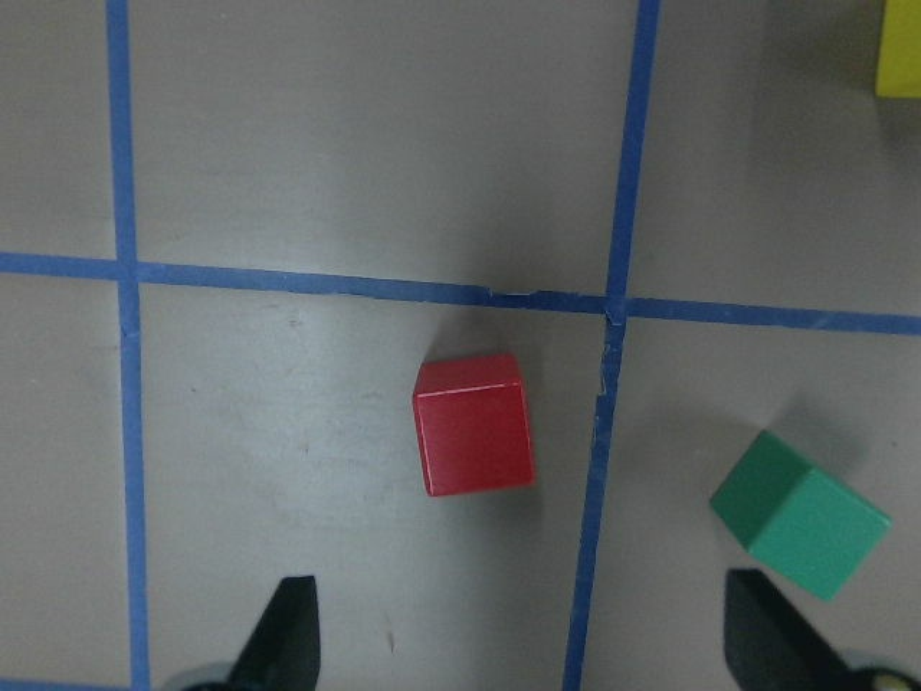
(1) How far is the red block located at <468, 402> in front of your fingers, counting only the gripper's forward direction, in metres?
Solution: 0.122 metres forward.
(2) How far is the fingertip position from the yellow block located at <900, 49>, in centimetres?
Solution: My estimate: 28.3 centimetres.
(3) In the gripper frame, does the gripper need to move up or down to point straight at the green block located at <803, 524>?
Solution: You'd move down.
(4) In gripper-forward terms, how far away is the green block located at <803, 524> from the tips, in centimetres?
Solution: 13.4 centimetres from the fingertips.
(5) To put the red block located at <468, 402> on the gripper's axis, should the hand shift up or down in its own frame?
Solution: It's up.
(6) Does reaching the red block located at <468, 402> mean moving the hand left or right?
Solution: Left, judging by the image.
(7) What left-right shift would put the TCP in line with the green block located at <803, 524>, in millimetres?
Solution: About 137 millimetres right, I think.
